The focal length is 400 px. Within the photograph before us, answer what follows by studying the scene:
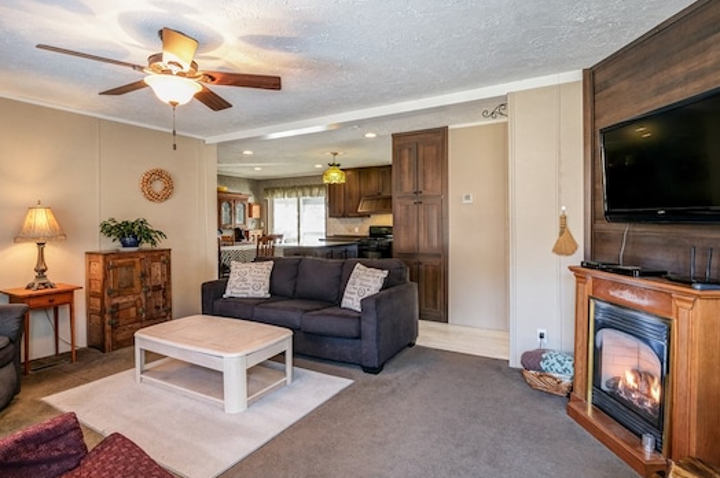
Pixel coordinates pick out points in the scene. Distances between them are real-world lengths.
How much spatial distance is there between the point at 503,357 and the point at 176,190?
4.37 metres

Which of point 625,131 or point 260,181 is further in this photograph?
point 260,181

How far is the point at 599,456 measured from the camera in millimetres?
2239

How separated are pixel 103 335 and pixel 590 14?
484cm

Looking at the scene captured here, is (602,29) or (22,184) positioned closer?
(602,29)

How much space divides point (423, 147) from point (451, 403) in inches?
128

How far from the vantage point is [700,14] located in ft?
6.91

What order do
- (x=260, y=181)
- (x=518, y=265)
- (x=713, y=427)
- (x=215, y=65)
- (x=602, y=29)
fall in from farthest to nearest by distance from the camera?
(x=260, y=181) → (x=518, y=265) → (x=215, y=65) → (x=602, y=29) → (x=713, y=427)

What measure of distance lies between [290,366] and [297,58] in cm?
233

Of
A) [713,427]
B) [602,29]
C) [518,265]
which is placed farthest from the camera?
[518,265]

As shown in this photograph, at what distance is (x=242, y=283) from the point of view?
4.29 meters

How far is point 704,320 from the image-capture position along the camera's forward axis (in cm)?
182

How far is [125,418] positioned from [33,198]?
2.53m

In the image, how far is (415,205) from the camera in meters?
5.21

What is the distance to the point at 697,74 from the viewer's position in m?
2.15

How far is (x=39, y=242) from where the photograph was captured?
3.70 m

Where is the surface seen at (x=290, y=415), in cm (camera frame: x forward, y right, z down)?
(268, -46, 116)

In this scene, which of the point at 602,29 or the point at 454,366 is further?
the point at 454,366

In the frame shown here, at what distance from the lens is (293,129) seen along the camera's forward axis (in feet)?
15.5

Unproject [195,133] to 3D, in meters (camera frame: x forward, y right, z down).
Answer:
(5.24, -2.18, -1.41)

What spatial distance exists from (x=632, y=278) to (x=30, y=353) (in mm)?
4965

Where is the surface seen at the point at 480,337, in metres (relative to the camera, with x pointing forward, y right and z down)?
(4.50, 1.35, 1.10)

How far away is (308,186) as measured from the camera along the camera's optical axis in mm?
9774
